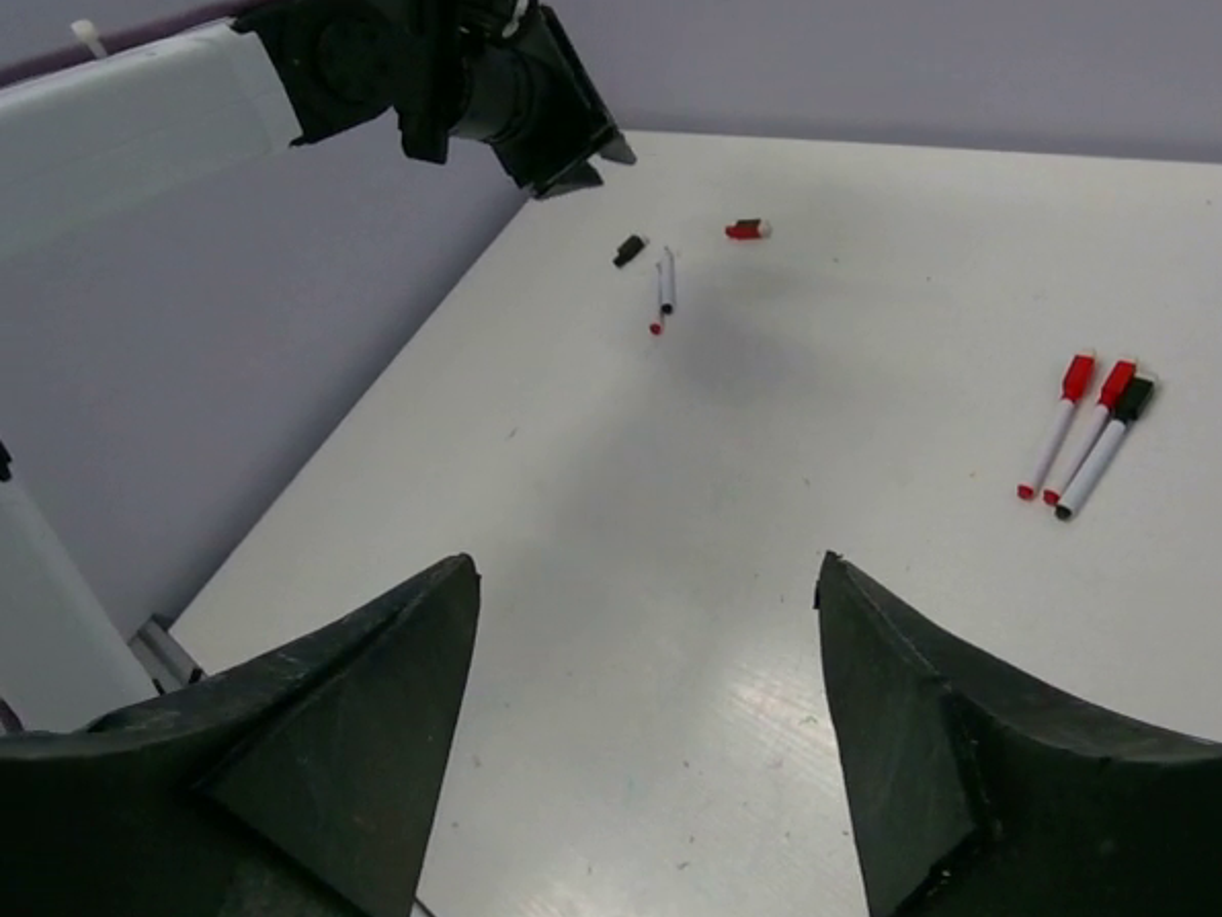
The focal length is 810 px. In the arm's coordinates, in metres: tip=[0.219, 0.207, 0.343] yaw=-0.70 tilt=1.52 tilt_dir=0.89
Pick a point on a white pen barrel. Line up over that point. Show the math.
White pen barrel: at (1087, 481)
Spot straight below the gripper: (939, 891)
Gap right in the image ≈ 0.126 m
Gap up in the image ≈ 0.209 m
Image right, in the arm's axes = (cos(yaw), sin(yaw)) = (cos(-0.70), sin(-0.70)) = (0.765, -0.644)
Image up, in the arm's axes = (-sin(yaw), cos(yaw)) = (0.644, 0.765)
Move = gap right × image right + gap up × image up = 0.126 × (0.765, -0.644) + 0.209 × (0.644, 0.765) = (0.231, 0.079) m
Goal = tip + move = (0.219, 0.207) + (0.231, 0.079) = (0.450, 0.286) m
Distance to move = √(0.231² + 0.079²) = 0.244 m
Lined up to begin with (within 0.02 m)? 0.244 ≥ 0.02, so no
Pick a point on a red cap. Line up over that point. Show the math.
Red cap: at (1077, 380)
Spot straight below the gripper: (939, 891)
Gap right in the image ≈ 0.140 m
Gap up in the image ≈ 0.280 m
Image right, in the arm's axes = (cos(yaw), sin(yaw)) = (cos(-0.70), sin(-0.70)) = (0.765, -0.644)
Image up, in the arm's axes = (-sin(yaw), cos(yaw)) = (0.644, 0.765)
Move = gap right × image right + gap up × image up = 0.140 × (0.765, -0.644) + 0.280 × (0.644, 0.765) = (0.287, 0.124) m
Goal = tip + move = (0.219, 0.207) + (0.287, 0.124) = (0.506, 0.331) m
Distance to move = √(0.287² + 0.124²) = 0.313 m
Lined up to begin with (within 0.02 m)? 0.313 ≥ 0.02, so no
